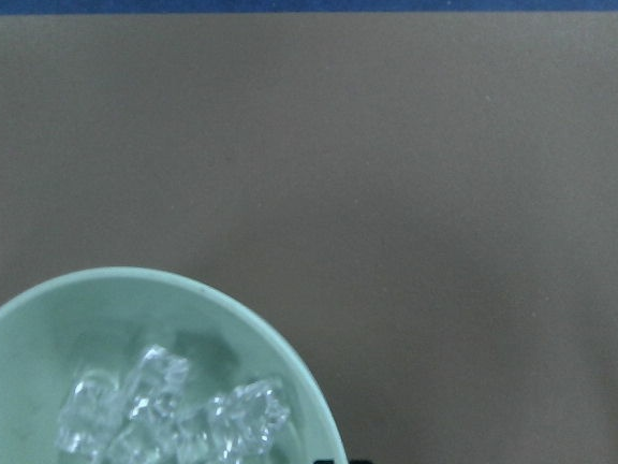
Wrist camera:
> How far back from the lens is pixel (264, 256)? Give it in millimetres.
About 198 mm from the camera.
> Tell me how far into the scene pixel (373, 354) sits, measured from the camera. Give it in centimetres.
Pixel (373, 354) sits about 19.0 cm away.
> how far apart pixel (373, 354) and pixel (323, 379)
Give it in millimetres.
roughly 22 mm
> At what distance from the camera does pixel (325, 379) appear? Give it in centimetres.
Around 19.1 cm.
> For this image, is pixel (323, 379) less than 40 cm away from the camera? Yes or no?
yes
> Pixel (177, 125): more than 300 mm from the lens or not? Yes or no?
no
